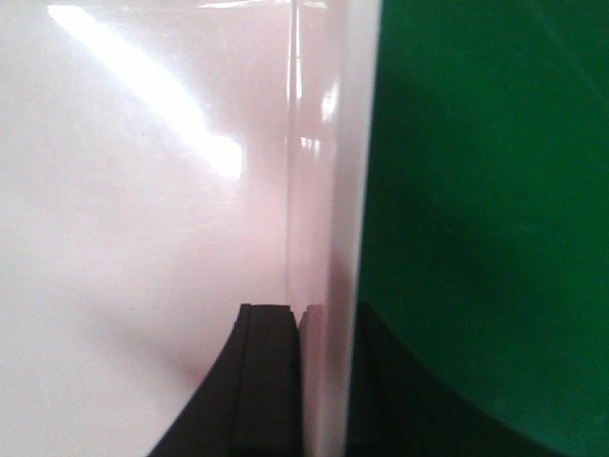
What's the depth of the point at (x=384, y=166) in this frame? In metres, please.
About 0.266m.
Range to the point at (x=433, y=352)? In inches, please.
That's 10.4in.
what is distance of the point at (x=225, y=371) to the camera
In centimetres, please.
Somewhere near 8.5cm.
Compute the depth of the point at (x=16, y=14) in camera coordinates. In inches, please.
Around 7.0in.
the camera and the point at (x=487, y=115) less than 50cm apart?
Yes
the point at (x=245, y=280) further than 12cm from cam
Yes
